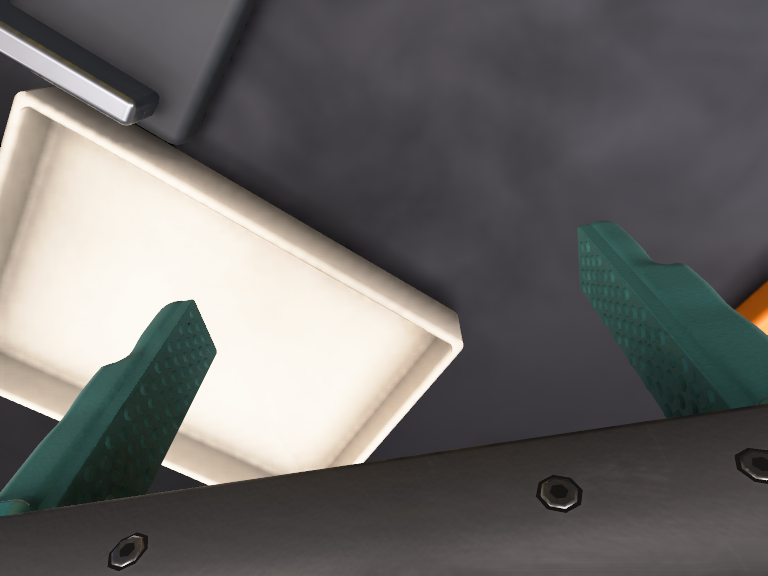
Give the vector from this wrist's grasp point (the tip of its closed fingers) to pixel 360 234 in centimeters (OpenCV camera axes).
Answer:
(-0.9, -2.1, 3.7)

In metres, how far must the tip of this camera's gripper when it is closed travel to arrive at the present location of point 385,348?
0.06

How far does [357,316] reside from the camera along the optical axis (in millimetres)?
202

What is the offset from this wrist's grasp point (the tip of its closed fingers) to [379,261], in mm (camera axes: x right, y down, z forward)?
(-2, -11, 42)

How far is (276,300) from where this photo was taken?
199 mm

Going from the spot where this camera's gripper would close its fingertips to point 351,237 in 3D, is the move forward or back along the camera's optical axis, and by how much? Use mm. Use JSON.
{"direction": "forward", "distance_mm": 38}

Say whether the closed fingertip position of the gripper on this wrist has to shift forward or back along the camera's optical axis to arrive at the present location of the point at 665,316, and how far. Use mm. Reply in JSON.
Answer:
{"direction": "back", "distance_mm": 53}

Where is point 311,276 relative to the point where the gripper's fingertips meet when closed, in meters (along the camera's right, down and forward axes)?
(-0.027, -0.006, 0.041)

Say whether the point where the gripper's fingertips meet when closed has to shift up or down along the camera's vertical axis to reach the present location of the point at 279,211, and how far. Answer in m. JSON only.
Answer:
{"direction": "up", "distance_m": 0.028}

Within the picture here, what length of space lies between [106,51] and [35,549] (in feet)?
0.44

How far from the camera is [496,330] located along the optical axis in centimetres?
20.8

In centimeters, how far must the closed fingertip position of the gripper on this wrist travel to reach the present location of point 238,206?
5.7

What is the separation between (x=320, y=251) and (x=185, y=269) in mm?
56

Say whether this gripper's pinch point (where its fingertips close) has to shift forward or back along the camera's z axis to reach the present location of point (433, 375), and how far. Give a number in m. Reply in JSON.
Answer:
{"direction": "forward", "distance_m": 0.039}

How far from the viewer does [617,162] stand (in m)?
0.18

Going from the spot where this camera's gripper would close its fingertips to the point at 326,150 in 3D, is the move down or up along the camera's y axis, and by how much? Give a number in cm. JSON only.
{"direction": "up", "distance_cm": 4.8}

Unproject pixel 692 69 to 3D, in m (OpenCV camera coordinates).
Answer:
(0.096, -0.068, 0.161)

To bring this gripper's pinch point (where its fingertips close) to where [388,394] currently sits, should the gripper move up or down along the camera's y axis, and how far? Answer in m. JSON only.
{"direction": "down", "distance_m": 0.043}

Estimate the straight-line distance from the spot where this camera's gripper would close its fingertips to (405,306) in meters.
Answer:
0.03

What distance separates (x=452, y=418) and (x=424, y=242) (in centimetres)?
8.6
